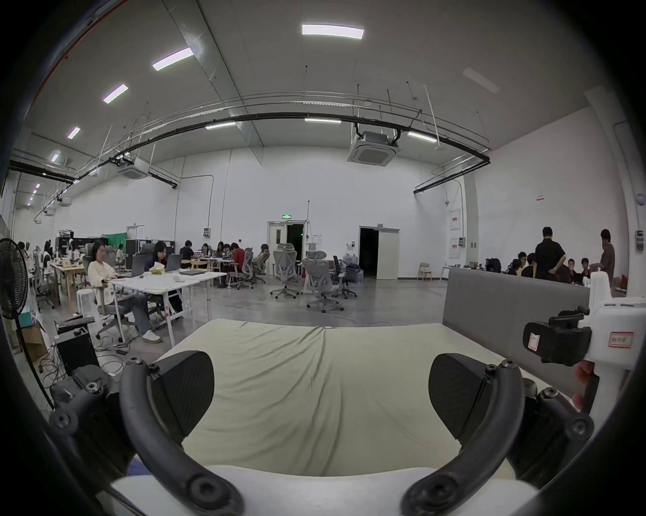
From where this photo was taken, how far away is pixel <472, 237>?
6.19 metres
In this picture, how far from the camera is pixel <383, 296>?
4.60 metres
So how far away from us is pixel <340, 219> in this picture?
7.24 metres
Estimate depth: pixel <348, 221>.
7.26 metres
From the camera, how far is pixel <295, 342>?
1.16 metres
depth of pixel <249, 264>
4.75 metres
